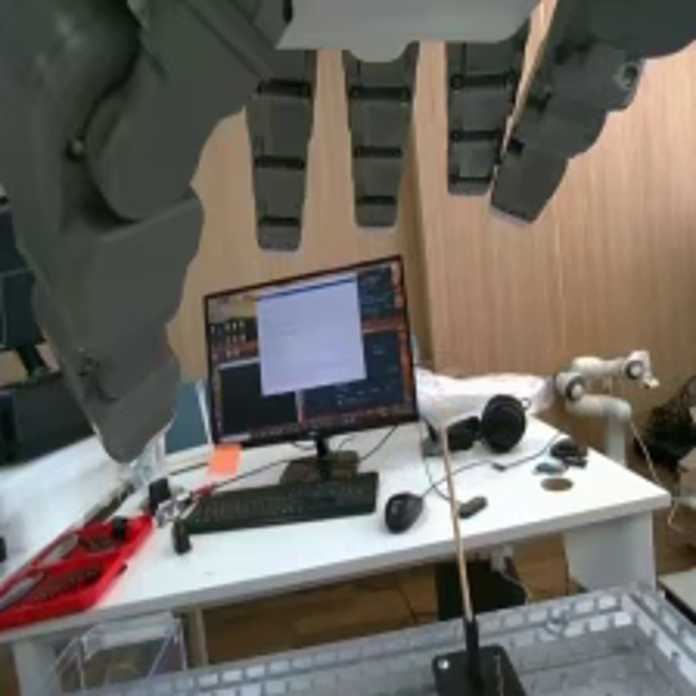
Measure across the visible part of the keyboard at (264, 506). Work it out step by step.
True span: about 43.1 cm
Edges: (187, 516), (378, 492)
Span in pixels = sqrt((378 - 187)^2 + (516 - 492)^2) = 193 px
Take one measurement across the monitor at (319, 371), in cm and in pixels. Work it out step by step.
True span: about 51.5 cm
Edges: (213, 382), (411, 362)
Span in pixels = sqrt((411 - 213)^2 + (382 - 362)^2) = 199 px
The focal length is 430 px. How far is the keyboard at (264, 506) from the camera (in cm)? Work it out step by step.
Distance = focal length * true span / span in pixels = 430 * 43.1 / 193 = 96.0 cm
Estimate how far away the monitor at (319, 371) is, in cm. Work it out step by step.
Distance = focal length * true span / span in pixels = 430 * 51.5 / 199 = 111.3 cm
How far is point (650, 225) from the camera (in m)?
2.659
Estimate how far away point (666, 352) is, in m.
2.700
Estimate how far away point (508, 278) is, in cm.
256.7
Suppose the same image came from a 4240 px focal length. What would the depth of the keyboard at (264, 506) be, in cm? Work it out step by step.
Distance = focal length * true span / span in pixels = 4240 * 43.1 / 193 = 946.9 cm
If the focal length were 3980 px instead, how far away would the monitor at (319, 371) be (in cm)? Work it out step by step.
Distance = focal length * true span / span in pixels = 3980 * 51.5 / 199 = 1030.0 cm
